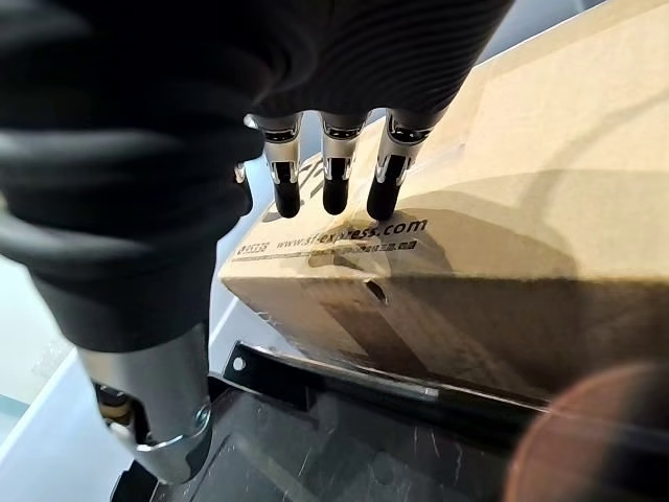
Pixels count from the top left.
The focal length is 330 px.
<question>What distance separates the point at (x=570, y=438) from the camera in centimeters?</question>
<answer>8.5</answer>
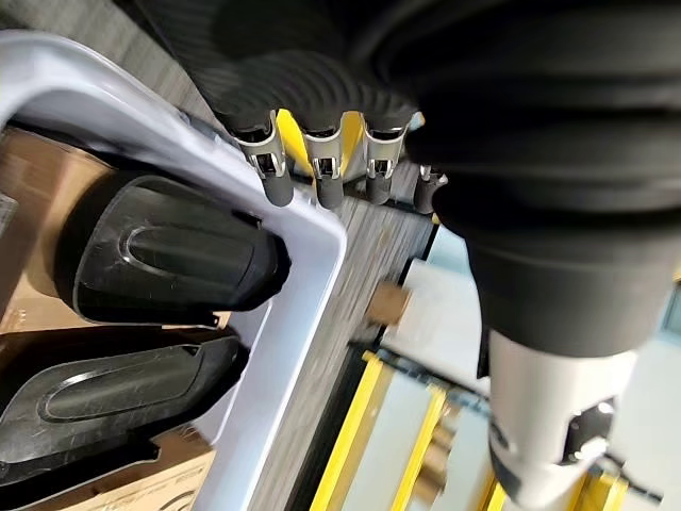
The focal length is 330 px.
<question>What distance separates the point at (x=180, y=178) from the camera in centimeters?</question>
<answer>37.3</answer>
